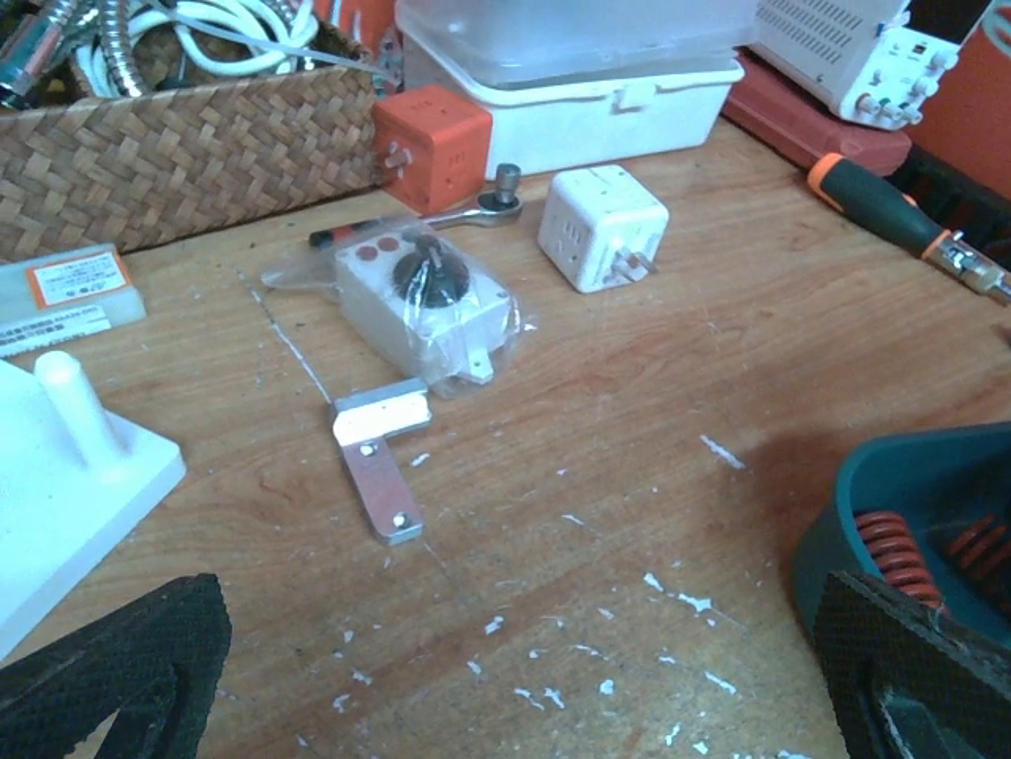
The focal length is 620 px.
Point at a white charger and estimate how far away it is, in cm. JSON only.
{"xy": [605, 222], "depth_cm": 35.7}
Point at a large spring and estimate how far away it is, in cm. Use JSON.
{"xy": [886, 533], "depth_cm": 27.2}
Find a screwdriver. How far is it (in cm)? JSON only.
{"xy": [858, 193], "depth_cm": 50.5}
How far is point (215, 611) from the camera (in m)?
0.09
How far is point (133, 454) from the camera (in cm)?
25.2
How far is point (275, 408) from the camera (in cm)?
29.9
